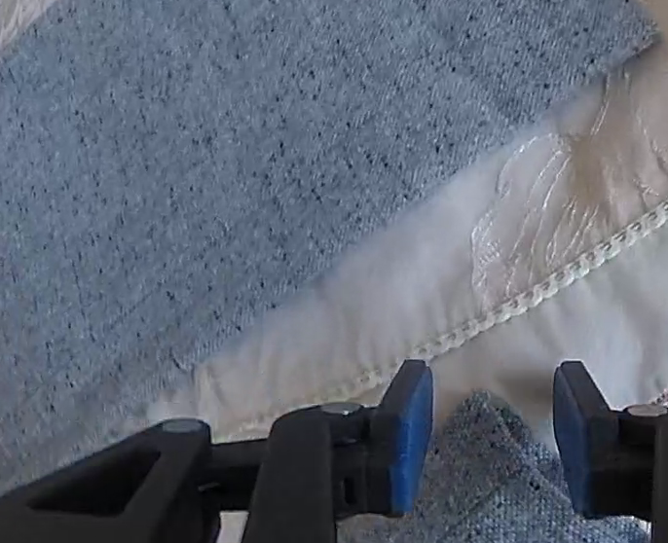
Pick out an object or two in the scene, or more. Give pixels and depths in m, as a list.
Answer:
- leg hem [485,498]: 0.175 m

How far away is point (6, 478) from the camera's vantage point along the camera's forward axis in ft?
0.82

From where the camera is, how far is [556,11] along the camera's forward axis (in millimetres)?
186

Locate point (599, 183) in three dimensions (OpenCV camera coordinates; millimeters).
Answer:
(67, -22, 175)

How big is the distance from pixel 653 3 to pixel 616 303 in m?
0.09

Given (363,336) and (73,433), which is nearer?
(363,336)

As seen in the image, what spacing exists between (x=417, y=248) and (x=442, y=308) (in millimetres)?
18

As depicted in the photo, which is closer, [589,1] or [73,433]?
[589,1]

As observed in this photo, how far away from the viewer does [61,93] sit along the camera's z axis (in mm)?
262

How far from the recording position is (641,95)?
0.571 ft

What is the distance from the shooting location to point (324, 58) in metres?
0.21

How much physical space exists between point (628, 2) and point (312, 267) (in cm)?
11.6

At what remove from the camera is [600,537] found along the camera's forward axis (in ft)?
0.49

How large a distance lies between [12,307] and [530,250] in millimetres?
192

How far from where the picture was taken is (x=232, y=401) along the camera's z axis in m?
0.21

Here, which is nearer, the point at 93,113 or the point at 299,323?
the point at 299,323

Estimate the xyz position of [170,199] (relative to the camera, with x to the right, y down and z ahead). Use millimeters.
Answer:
(-54, -23, 233)

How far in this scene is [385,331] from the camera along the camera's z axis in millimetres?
196
